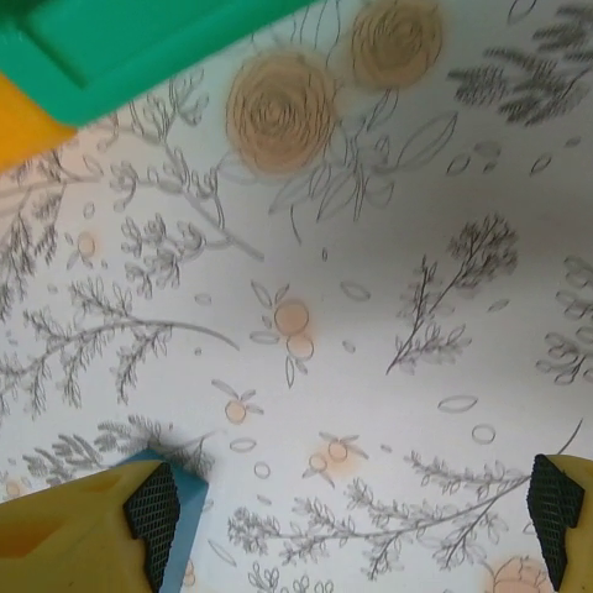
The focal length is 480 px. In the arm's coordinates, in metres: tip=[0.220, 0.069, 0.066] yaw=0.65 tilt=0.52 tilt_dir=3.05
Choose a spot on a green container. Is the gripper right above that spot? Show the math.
Green container: at (80, 56)
Spot straight below the gripper: (423, 396)
Gap right in the picture ≈ -0.081 m
Gap up in the picture ≈ 0.097 m
Picture right, in the arm's axes = (cos(yaw), sin(yaw)) = (cos(0.65), sin(0.65)) = (0.796, 0.605)
Picture up, in the arm's axes = (-sin(yaw), cos(yaw)) = (-0.605, 0.796)
Move = gap right * picture right + gap up * picture up = -0.081 * (0.796, 0.605) + 0.097 * (-0.605, 0.796) = (-0.123, 0.028) m
New position = tip + move = (0.220, 0.069) + (-0.123, 0.028) = (0.097, 0.097) m
Length of the move = sqrt((-0.123)^2 + 0.028^2) = 0.126 m
Lined up (within 0.02 m)? 0.126 >= 0.02, so no
